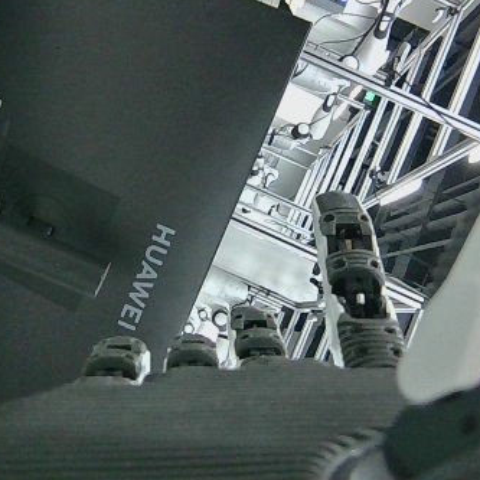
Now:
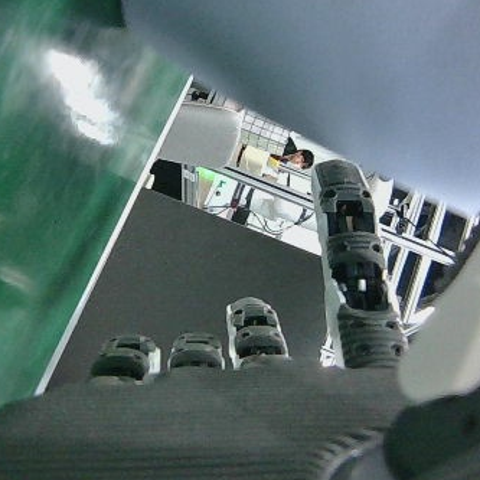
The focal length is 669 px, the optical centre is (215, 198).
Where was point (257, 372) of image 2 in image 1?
on the gripper
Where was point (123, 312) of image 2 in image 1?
[92, 65]
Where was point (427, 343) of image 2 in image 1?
on the gripper
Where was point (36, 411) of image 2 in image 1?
on the gripper
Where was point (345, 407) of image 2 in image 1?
on the gripper
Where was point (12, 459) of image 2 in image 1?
on the gripper
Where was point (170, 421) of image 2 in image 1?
on the gripper
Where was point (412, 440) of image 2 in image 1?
on the gripper
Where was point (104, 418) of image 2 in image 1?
on the gripper
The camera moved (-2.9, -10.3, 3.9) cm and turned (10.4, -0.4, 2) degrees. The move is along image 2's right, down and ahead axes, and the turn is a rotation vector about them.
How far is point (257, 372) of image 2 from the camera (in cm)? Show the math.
In image 1: it moves with the camera, so can't triangulate
Depth ≈ 9.7 cm
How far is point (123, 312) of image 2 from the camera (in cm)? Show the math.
In image 1: (92, 65)
Lens distortion: small
Without the rotation = (92, 65) rotated by (-10.4, 0.4, -2) degrees = (97, 192)
Disparity in y = 192 − 312 = -120 px
Pixels from centre = 192 − 198 = -6 px
Depth = (focal length × move down − pixels from centre × move ahead) / disparity = (669 × (-10.3) − (-6) × 3.9) / (-120) = (-6890.7 − (-23.4)) / (-120) = -6867.3 / (-120) = 57.2 cm
